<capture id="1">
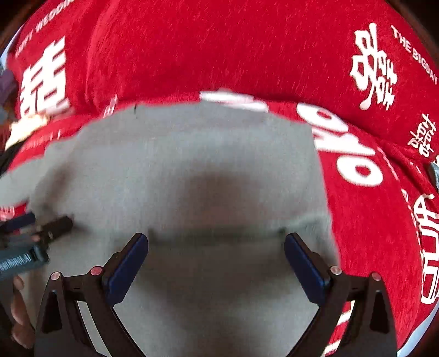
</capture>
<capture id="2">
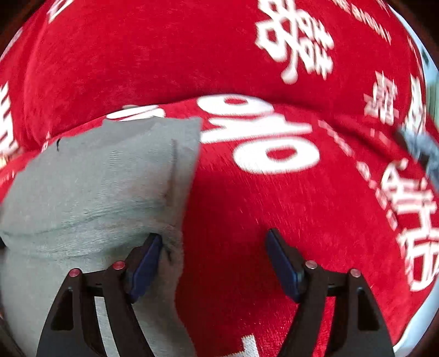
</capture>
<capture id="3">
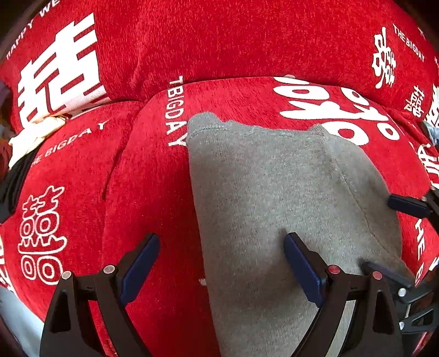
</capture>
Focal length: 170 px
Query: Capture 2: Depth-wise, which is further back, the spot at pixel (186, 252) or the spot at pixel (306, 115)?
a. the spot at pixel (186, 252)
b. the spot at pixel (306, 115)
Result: b
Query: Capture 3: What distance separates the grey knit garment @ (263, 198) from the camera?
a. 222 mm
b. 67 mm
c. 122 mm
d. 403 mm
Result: c
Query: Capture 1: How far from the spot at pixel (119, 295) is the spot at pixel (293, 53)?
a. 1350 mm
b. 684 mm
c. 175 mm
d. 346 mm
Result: d
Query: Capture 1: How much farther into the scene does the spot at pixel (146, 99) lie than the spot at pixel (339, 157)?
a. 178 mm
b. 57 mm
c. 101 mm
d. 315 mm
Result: c
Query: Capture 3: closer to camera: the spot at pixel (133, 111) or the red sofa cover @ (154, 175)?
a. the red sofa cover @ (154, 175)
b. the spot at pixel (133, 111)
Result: a
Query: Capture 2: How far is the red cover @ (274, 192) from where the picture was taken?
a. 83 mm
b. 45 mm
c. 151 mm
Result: c
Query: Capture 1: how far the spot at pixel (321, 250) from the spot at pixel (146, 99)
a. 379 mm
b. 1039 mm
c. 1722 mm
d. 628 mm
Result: a
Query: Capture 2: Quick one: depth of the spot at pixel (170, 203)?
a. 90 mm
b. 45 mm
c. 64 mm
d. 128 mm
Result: d
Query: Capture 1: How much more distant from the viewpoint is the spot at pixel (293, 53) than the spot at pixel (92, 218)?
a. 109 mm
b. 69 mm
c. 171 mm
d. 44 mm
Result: d
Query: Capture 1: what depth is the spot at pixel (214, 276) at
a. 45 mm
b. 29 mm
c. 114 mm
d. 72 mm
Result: c
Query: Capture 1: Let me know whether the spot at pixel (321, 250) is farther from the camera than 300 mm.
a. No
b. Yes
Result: a
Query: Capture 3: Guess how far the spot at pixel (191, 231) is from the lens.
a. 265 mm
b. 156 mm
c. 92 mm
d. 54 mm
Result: b
